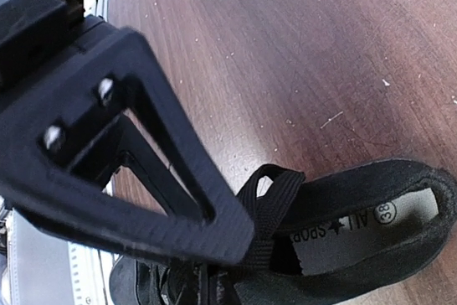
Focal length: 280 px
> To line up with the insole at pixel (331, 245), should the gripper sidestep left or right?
right
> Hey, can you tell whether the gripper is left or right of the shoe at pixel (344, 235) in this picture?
left
